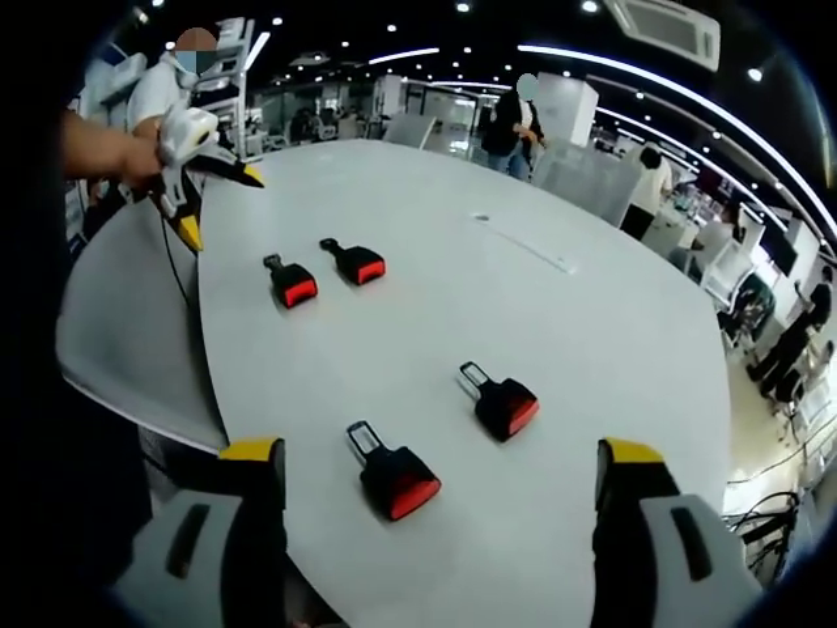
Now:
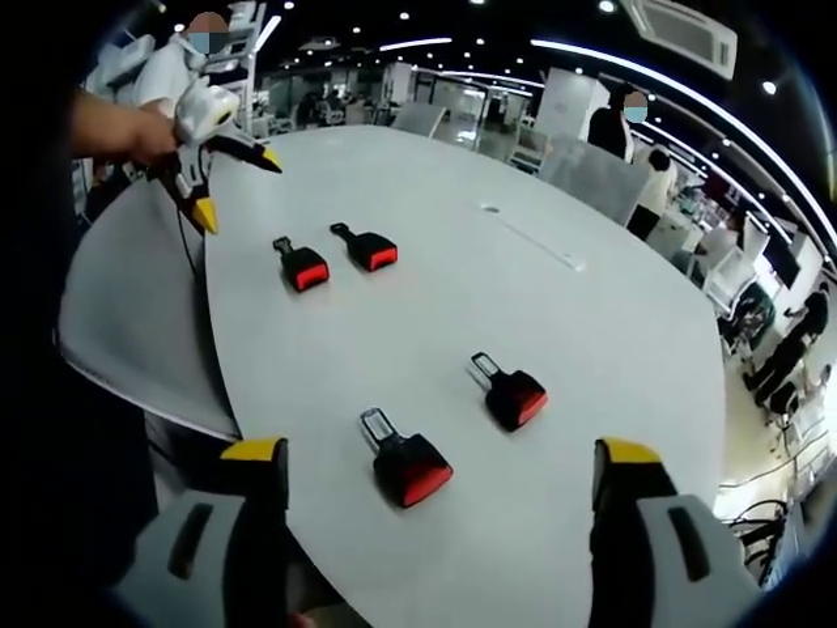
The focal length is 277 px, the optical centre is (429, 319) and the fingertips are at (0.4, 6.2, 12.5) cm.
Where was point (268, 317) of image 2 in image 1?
[258, 333]
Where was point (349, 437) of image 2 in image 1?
[337, 450]
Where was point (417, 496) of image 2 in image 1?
[405, 509]
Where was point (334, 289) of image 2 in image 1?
[322, 304]
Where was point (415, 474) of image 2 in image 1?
[402, 487]
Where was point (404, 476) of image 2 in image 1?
[391, 489]
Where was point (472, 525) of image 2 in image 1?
[465, 537]
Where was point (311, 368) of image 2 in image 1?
[300, 382]
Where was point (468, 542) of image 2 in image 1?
[463, 552]
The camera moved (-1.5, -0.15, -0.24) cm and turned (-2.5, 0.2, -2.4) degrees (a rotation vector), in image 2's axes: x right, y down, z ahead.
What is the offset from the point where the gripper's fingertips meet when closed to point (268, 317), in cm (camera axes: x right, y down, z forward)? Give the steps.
In image 1: (258, 333)
Lens distortion: too large to triangulate
Depth ≈ 29.3 cm
Right of the camera ≈ -19.2 cm
Down from the camera ≈ -0.3 cm
Offset = (right, down, depth) − fingertips = (-19.2, -0.3, 29.3) − (0.4, 6.2, 12.5) = (-19.6, -6.5, 16.8) cm
Between the fingers? no
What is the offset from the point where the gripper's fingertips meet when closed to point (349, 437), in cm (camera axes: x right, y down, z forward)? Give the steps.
In image 1: (337, 450)
Lens distortion: too large to triangulate
Depth ≈ 21.8 cm
Right of the camera ≈ -6.9 cm
Down from the camera ≈ 10.2 cm
Offset = (right, down, depth) − fingertips = (-6.9, 10.2, 21.8) − (0.4, 6.2, 12.5) = (-7.3, 4.0, 9.3) cm
Between the fingers? no
